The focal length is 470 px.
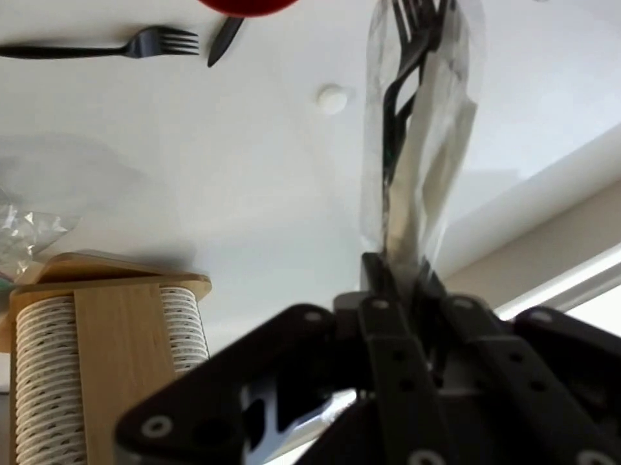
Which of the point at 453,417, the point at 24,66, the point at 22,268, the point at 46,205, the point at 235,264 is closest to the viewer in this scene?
the point at 453,417

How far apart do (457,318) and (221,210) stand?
487 millimetres

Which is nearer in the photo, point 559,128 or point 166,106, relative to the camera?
point 166,106

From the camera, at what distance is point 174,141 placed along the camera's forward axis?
470mm

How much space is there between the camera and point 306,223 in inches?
26.55

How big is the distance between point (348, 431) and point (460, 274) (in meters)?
0.98

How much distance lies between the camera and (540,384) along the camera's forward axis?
89mm

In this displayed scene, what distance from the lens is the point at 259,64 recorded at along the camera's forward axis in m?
0.43

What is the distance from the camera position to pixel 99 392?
1.629 ft

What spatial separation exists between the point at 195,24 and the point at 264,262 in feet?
1.33

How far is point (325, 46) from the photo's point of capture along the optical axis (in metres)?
0.44

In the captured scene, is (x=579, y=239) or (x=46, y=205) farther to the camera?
(x=579, y=239)

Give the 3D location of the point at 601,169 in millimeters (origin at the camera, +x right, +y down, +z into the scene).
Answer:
(523, -114, 860)

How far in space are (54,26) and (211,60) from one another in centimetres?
11.9

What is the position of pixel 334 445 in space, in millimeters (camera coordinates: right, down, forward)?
(4, 37, 82)

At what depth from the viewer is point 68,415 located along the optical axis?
47.7 centimetres

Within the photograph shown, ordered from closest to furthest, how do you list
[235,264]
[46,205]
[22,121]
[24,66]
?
[24,66] < [22,121] < [46,205] < [235,264]

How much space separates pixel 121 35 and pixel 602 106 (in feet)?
2.14

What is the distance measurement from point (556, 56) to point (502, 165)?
0.20 metres

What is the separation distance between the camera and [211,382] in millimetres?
94

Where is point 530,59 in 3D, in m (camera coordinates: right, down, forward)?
(0.254, -0.200, 0.551)

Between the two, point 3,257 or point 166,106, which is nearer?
point 166,106

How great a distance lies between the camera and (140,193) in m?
0.51
